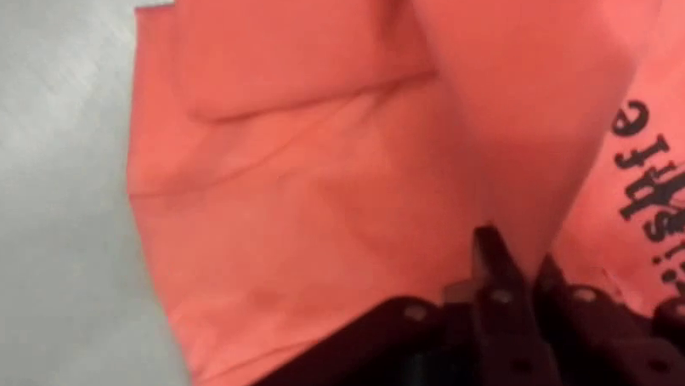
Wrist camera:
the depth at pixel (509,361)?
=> Maybe 0.097 m.
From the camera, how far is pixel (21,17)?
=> Maybe 0.235 m.
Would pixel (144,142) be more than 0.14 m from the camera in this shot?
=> yes
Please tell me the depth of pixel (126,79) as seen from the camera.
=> Estimated at 0.235 m.
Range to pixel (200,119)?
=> It's 0.217 m away.
